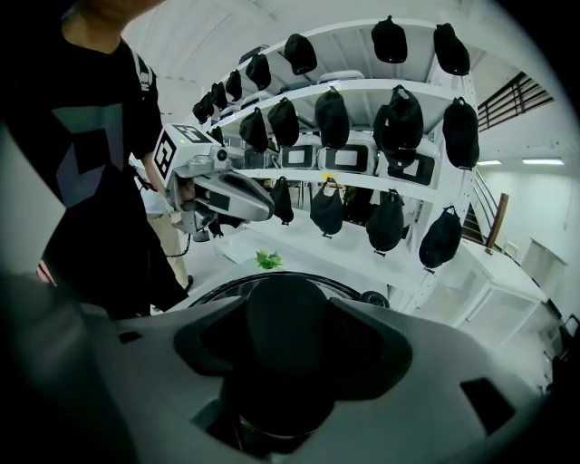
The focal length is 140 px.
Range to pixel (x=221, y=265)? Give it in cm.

150.5

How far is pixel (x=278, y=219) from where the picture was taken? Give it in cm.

110.8

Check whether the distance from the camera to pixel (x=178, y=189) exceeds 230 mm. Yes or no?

No.

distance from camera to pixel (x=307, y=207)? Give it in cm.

333.1

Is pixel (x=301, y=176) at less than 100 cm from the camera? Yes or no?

Yes.

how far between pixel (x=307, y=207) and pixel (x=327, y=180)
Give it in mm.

2798

